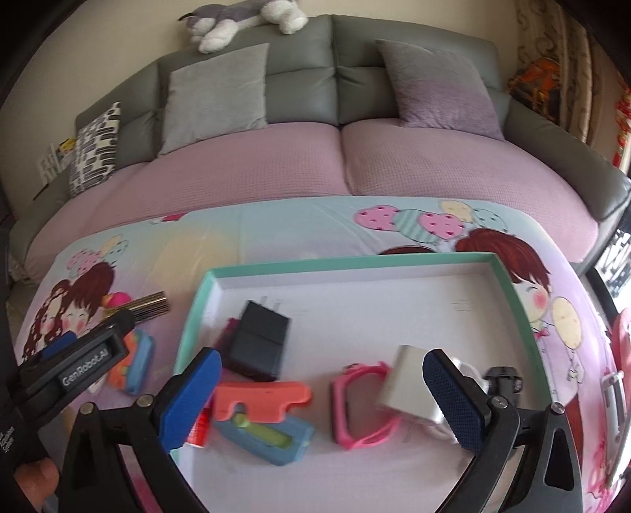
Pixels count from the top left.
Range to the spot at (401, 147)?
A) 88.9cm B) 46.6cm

B

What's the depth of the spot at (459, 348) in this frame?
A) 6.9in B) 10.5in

A

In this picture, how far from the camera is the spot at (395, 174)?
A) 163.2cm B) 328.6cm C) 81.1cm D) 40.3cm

D

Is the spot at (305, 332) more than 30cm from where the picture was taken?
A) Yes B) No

B

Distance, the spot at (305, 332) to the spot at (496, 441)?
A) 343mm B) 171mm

B

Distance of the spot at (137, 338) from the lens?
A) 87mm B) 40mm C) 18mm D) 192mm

D

